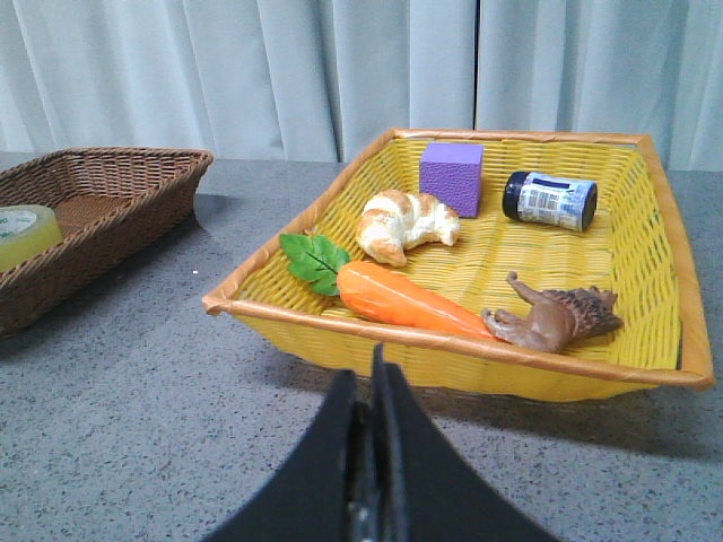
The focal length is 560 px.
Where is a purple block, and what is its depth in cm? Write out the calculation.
Pixel: (450, 166)
Endpoints: (421, 177), (480, 181)
Span in the image = sqrt((480 - 421)**2 + (181 - 177)**2) = 59 px
Actual span ~ 6.0 cm
Depth = focal length * actual span / span in the image = 560 * 6.0 / 59 = 56.9 cm
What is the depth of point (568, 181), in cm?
52.9
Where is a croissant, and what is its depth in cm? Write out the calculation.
Pixel: (400, 220)
Endpoints: (359, 223), (457, 235)
Span in the image = sqrt((457 - 359)**2 + (235 - 223)**2) = 99 px
Actual span ~ 9.5 cm
Depth = focal length * actual span / span in the image = 560 * 9.5 / 99 = 53.7 cm
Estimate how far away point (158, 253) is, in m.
0.584
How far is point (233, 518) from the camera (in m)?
0.066
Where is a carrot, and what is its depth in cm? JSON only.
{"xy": [375, 293], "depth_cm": 41.0}
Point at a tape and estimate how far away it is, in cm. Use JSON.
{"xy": [28, 226], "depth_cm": 50.3}
